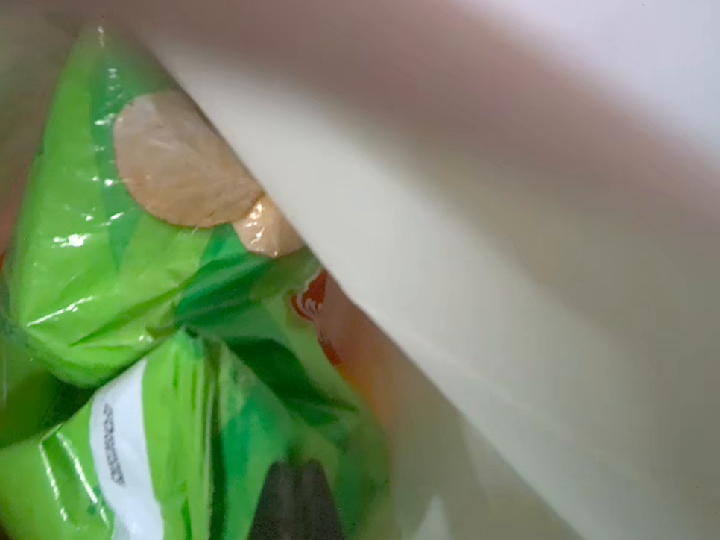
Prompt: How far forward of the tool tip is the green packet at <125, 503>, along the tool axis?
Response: 2.0 cm

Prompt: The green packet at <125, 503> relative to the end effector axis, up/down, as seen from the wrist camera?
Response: down by 3.5 cm

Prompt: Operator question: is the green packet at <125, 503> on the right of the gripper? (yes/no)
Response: no

